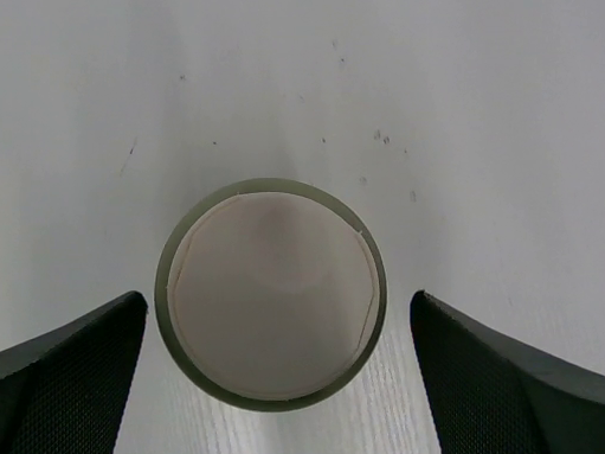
(1) What's the depth of the spot at pixel x=381, y=12 in this frame? Report lengths in m. Use a full sentence.
Solution: The range from the camera to the spot at pixel x=381, y=12 is 0.283 m.
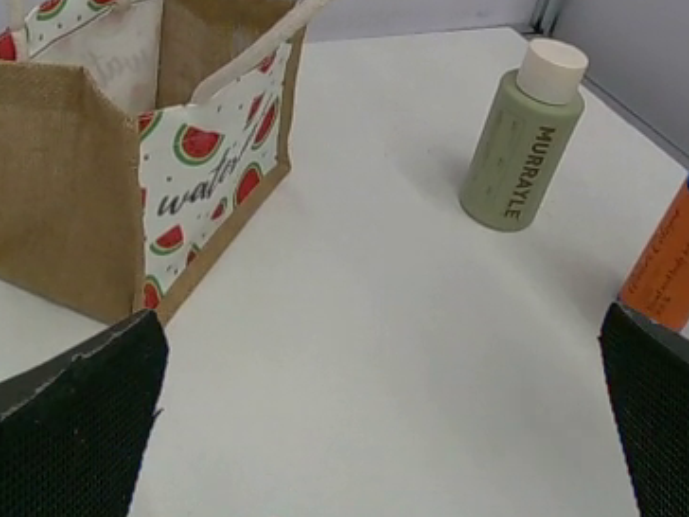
(2) What's the depth of the spot at pixel x=339, y=184 in this frame? Report lengths in m. Use a full sentence.
Solution: The range from the camera to the spot at pixel x=339, y=184 is 0.630 m.
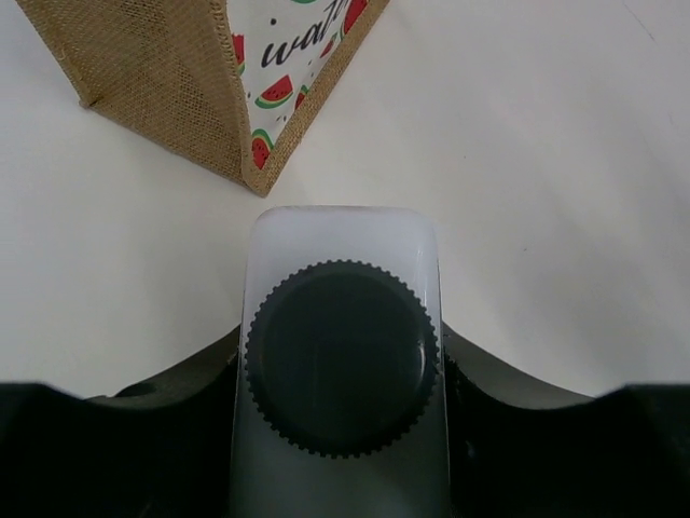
(3) What's the depth of the spot at pixel x=584, y=256 in this frame? Report lengths in m. Use a full sentence.
Solution: The range from the camera to the spot at pixel x=584, y=256 is 0.284 m.
